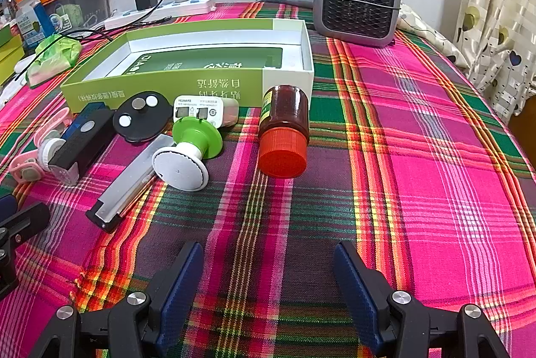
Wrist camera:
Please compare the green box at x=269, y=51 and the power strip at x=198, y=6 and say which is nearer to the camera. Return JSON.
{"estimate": "green box"}
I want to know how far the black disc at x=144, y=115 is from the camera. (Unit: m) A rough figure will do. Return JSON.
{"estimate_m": 0.18}
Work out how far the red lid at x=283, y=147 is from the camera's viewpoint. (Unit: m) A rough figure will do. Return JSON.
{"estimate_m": 0.14}
